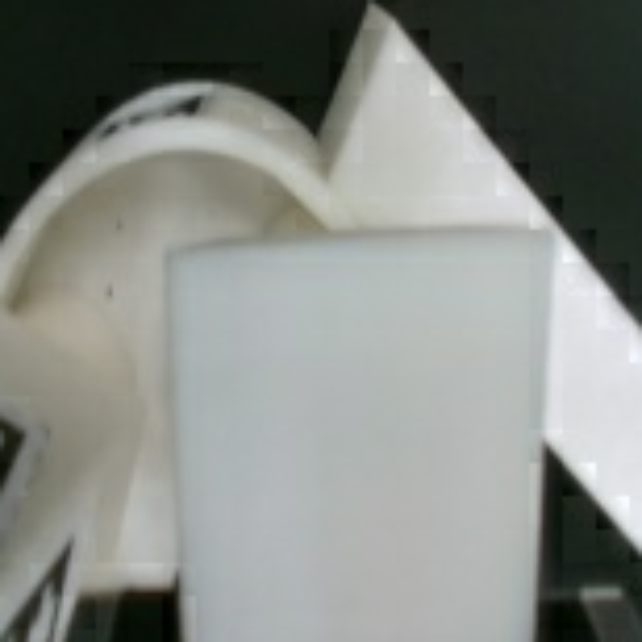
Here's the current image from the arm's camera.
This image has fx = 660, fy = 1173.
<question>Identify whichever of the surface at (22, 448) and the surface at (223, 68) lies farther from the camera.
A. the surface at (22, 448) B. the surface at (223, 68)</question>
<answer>B.</answer>
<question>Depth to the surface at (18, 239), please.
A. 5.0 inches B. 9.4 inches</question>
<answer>A.</answer>
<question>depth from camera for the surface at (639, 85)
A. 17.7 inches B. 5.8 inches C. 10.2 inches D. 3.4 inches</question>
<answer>B.</answer>
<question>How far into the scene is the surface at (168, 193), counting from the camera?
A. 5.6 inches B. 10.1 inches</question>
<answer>A.</answer>
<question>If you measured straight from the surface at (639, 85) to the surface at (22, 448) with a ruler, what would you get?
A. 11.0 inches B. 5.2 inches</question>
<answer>B.</answer>
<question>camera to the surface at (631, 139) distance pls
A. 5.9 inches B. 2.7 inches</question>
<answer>A.</answer>
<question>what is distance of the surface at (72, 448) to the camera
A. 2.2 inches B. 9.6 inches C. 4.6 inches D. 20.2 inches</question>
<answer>C.</answer>
